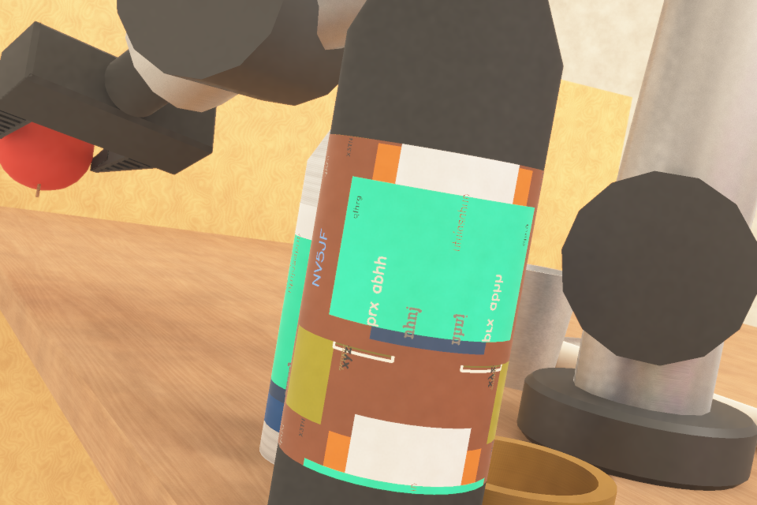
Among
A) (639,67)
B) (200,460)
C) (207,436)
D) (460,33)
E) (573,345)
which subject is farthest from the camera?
(639,67)

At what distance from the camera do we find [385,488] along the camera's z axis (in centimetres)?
31.9

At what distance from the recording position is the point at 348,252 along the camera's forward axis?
321 millimetres

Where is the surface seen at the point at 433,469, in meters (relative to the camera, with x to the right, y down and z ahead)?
(0.018, 0.070, 0.322)

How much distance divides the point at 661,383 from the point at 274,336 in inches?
12.80

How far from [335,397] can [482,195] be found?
0.081 metres

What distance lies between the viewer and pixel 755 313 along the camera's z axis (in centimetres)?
301.0

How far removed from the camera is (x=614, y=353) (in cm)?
54.5

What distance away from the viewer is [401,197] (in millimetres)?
313

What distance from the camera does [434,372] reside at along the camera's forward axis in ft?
1.040

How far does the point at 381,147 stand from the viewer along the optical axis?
0.315m

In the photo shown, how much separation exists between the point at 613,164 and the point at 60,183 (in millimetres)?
1364

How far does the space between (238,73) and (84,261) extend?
1.759 ft

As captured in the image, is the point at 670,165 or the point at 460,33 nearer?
the point at 460,33

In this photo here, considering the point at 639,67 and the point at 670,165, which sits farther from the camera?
the point at 639,67

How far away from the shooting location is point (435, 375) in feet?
1.041

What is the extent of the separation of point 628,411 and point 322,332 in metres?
0.271

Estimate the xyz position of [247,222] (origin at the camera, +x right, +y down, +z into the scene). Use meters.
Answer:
(-0.210, -0.049, 1.587)

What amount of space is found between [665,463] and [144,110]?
38.8 cm

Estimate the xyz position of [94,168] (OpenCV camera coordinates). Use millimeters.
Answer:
(-219, -65, 762)

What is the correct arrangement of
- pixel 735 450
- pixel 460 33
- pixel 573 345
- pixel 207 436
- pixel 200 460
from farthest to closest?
pixel 573 345 → pixel 735 450 → pixel 207 436 → pixel 200 460 → pixel 460 33

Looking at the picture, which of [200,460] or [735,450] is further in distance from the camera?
[735,450]

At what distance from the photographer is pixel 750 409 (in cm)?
67.5
